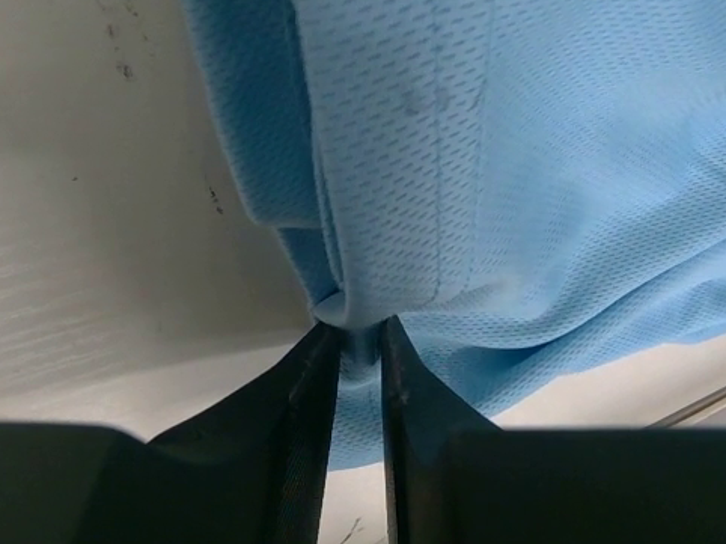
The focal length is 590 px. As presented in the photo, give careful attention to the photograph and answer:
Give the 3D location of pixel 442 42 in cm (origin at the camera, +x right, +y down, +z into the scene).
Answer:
(1.1, -3.3, 8.4)

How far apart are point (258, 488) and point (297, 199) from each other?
0.182 feet

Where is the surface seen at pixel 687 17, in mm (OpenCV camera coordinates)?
(66, -52, 116)

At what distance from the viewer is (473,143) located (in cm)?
9.8

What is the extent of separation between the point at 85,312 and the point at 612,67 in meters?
0.114

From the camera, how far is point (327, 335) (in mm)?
130

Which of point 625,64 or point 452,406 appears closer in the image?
point 452,406

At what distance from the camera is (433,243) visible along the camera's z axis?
10.9cm

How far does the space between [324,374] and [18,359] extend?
0.190ft

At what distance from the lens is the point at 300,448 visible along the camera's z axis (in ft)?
0.293

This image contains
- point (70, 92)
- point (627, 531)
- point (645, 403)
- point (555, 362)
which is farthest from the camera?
point (645, 403)

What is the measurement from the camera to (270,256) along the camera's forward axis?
0.406ft

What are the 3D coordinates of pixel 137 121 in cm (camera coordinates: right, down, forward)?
(-3.4, -2.3, 8.9)

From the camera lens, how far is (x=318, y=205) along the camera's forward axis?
0.105 meters

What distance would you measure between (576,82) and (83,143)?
0.090 m

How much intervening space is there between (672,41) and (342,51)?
0.260 feet

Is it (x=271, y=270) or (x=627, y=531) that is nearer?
(x=627, y=531)

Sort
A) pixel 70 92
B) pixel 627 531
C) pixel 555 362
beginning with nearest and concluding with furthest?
1. pixel 627 531
2. pixel 70 92
3. pixel 555 362

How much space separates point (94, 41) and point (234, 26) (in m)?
0.019

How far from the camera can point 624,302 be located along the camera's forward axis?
7.32 inches

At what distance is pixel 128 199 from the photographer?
9.9 cm

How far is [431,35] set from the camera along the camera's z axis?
8.3cm

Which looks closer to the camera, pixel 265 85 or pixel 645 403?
pixel 265 85
